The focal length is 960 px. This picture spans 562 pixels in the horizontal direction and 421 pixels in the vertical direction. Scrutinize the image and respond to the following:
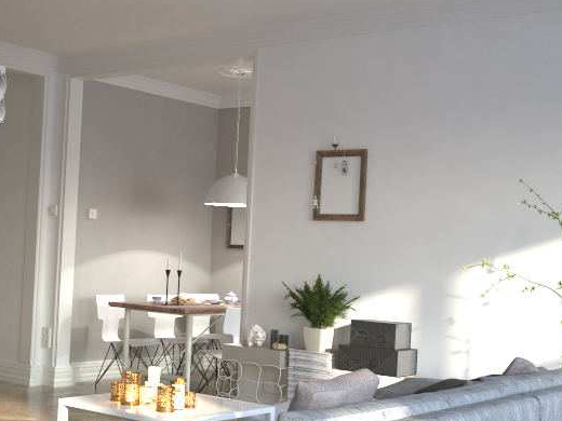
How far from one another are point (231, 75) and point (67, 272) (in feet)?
7.47

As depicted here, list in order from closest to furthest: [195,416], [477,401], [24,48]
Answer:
1. [477,401]
2. [195,416]
3. [24,48]

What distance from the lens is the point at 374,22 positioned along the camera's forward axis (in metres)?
6.25

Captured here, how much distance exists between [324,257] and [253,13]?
1684 mm

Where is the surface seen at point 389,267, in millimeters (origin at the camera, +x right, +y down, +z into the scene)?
(686, 361, 6107)

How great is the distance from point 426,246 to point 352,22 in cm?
156

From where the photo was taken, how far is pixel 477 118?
229 inches

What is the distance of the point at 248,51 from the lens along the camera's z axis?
6899 millimetres

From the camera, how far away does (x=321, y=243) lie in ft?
21.1

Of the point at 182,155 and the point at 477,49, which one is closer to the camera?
the point at 477,49

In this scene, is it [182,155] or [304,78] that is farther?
[182,155]

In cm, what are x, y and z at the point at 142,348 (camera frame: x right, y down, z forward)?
(-131, 130, 897)

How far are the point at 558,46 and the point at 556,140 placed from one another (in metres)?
0.54

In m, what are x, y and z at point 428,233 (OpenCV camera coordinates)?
(0.91, 0.14, 5.96)

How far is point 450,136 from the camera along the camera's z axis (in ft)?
19.4

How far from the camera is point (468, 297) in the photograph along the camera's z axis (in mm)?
5776

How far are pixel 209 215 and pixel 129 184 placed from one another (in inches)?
46.2

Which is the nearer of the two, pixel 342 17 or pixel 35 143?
pixel 342 17

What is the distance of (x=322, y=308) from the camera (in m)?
6.10

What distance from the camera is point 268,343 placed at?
6.63 m

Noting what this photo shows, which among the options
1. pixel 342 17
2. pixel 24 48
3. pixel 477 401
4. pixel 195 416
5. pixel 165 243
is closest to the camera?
pixel 477 401

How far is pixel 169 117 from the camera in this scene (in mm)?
9252

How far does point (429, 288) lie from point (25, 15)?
3349 millimetres
